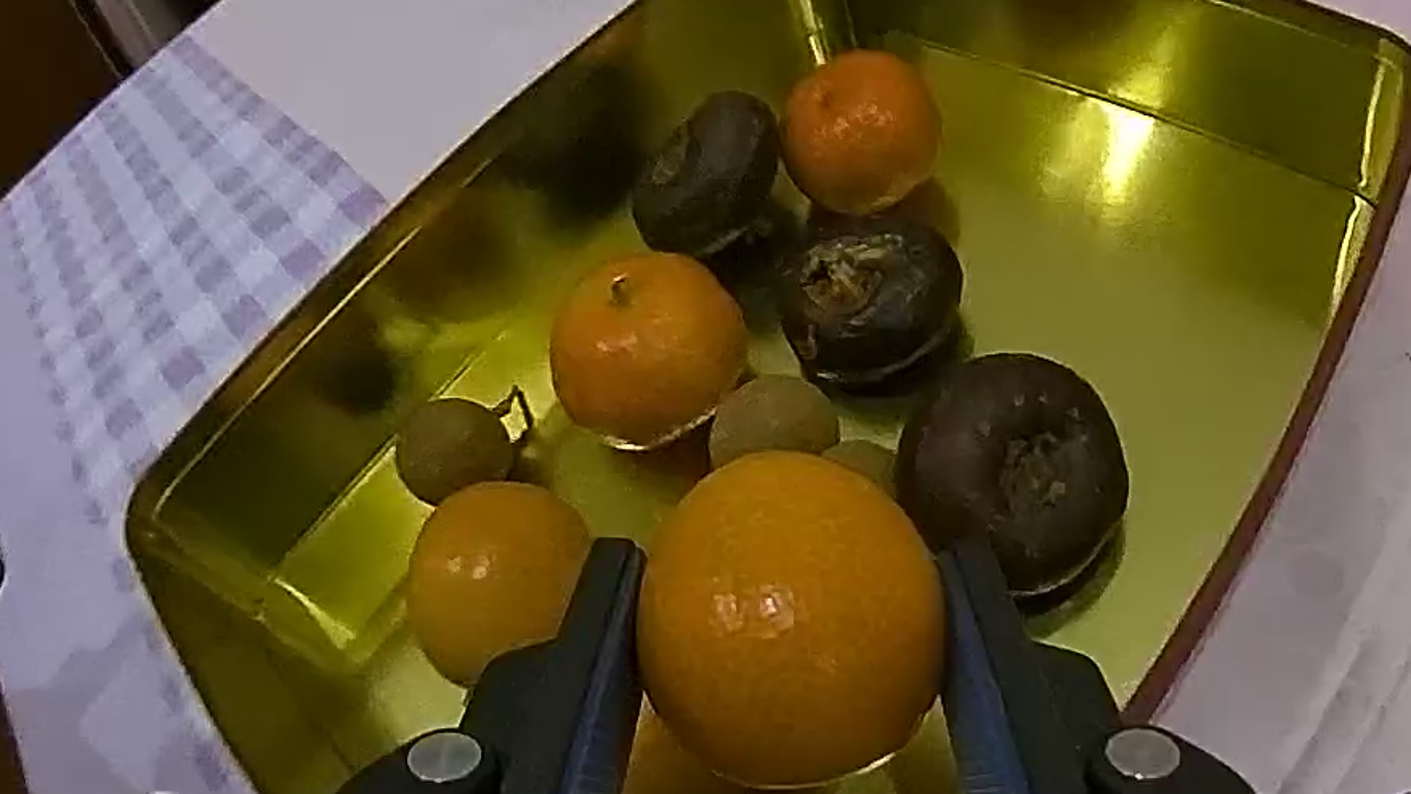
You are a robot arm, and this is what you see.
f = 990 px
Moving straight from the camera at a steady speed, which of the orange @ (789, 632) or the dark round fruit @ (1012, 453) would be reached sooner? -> the orange
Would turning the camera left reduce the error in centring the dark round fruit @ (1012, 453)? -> no
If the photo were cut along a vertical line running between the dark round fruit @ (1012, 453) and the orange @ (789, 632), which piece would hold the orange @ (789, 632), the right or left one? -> left
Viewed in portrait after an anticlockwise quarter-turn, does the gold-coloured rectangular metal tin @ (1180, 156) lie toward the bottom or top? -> top
